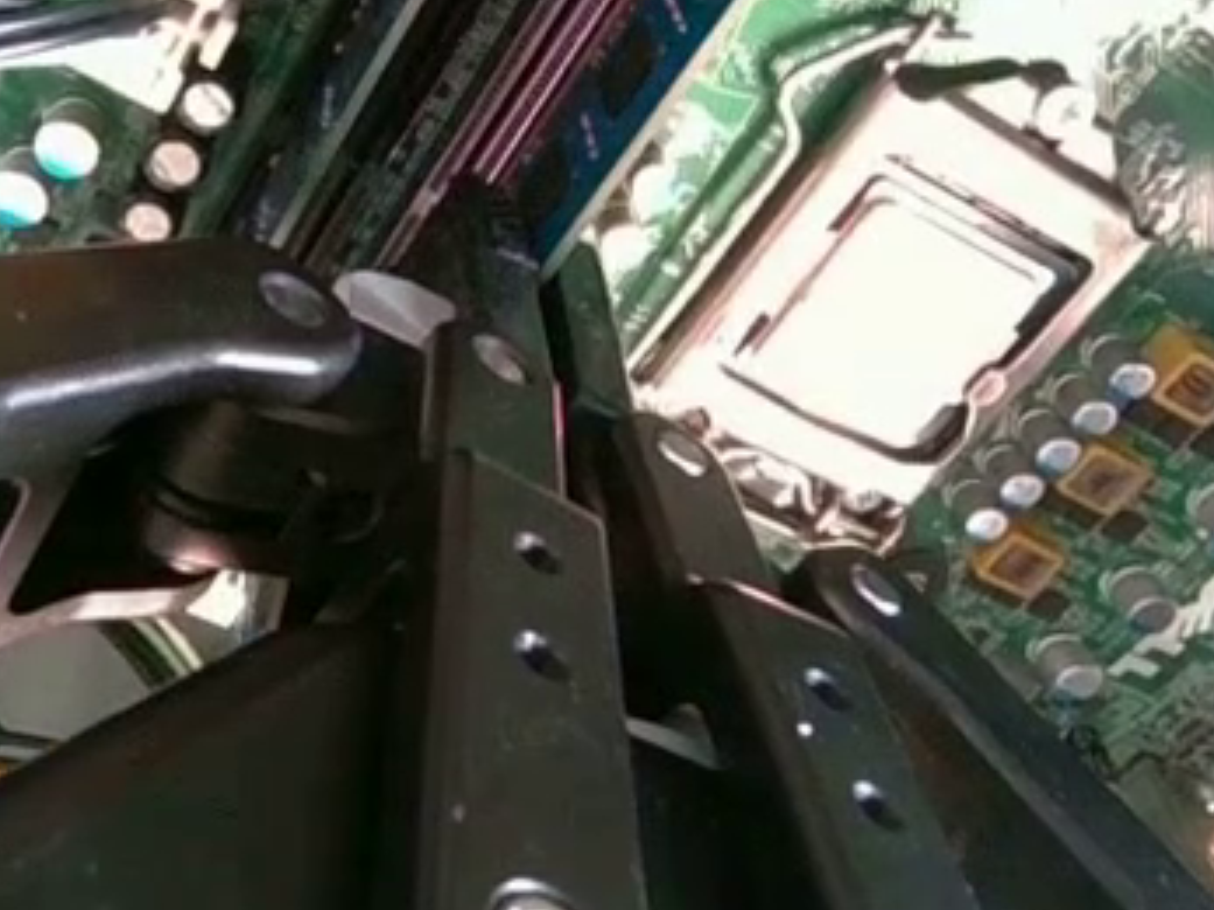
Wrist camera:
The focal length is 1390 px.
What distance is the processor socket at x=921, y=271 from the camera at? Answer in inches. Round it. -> 7 inches.
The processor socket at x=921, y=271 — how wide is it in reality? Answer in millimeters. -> 56 millimeters.
